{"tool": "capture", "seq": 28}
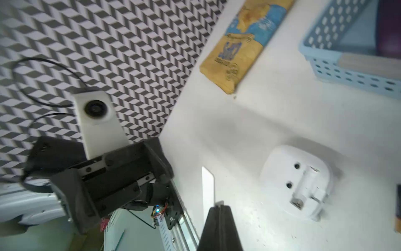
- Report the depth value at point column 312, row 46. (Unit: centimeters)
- 22.1 cm
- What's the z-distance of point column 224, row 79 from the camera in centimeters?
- 39.4 cm
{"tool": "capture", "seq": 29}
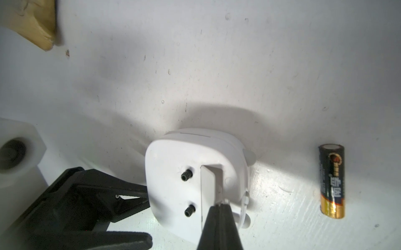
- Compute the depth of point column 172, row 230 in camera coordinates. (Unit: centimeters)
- 13.3 cm
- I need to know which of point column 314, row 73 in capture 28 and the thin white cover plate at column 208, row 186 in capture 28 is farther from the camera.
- point column 314, row 73 in capture 28
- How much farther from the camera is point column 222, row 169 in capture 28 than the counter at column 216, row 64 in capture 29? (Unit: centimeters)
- 21.4 cm
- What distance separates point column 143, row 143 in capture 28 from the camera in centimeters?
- 21.9 cm
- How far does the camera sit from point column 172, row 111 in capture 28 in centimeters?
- 63.2 cm
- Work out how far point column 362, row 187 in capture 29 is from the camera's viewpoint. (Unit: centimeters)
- 10.1 cm
